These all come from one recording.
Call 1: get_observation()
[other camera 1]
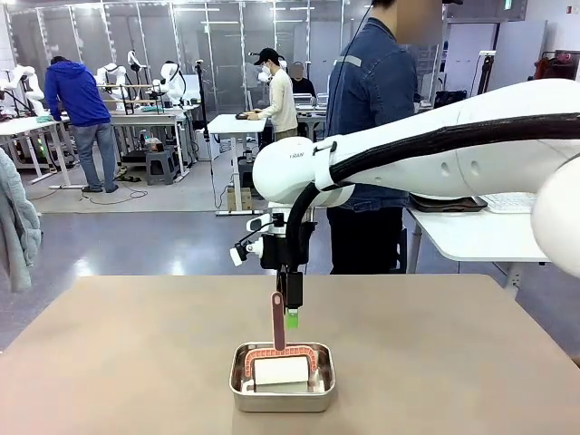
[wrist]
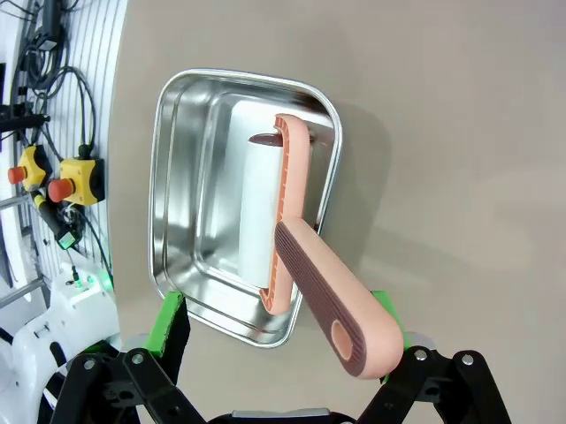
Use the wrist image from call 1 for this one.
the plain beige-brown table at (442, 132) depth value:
192 millimetres
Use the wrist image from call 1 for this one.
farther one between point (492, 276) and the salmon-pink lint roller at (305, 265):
Point (492, 276)
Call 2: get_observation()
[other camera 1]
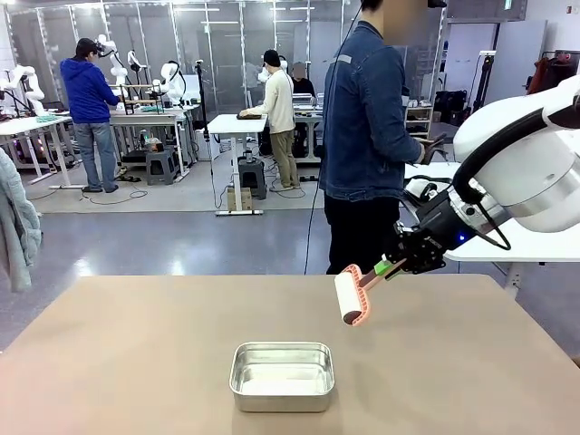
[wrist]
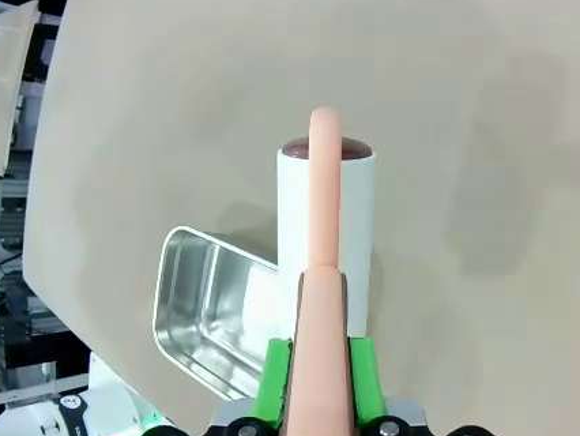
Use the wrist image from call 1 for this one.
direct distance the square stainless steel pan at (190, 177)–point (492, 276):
250 millimetres
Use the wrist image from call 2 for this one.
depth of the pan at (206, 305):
478 millimetres
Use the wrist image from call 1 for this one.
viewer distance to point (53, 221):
548 millimetres
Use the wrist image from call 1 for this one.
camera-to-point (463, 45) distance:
169 millimetres
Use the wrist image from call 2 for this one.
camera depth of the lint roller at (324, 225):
184 millimetres
